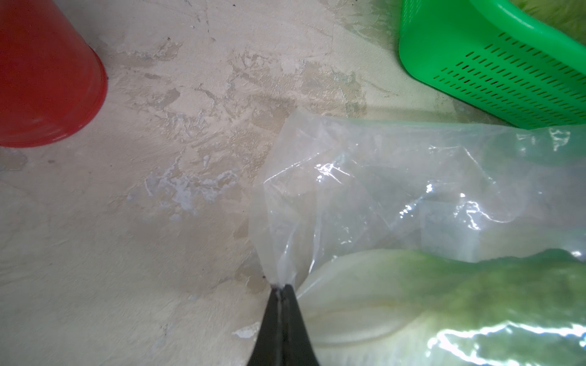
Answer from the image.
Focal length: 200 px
depth from camera for the surface at [421, 117]
(a) 9 in
(b) 13 in
a
Need to know how much deeper the surface at [315, 48] is than the surface at [207, 121]. No need to be exact.
2 in
Estimate depth: the surface at [50, 245].
(a) 10 in
(b) 2 in
(c) 5 in
c
